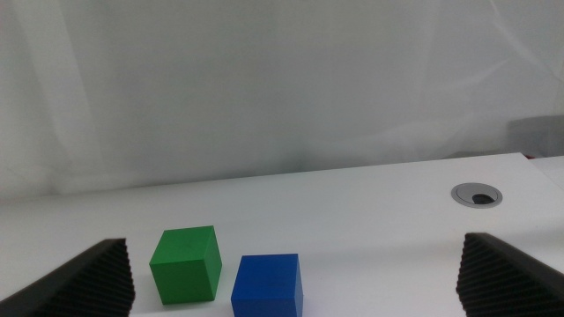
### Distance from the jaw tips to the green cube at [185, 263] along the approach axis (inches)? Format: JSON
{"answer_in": 7.9}

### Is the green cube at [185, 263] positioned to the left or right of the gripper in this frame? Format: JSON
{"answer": "left"}

